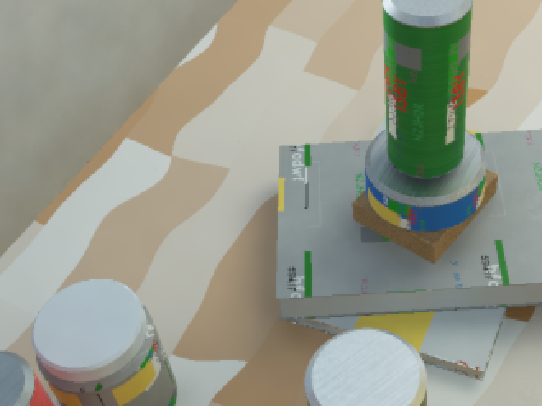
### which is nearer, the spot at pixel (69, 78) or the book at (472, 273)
the book at (472, 273)

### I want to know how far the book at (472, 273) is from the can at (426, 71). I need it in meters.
approx. 0.161 metres

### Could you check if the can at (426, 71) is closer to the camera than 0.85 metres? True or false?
true

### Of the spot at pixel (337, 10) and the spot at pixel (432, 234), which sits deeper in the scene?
the spot at pixel (337, 10)

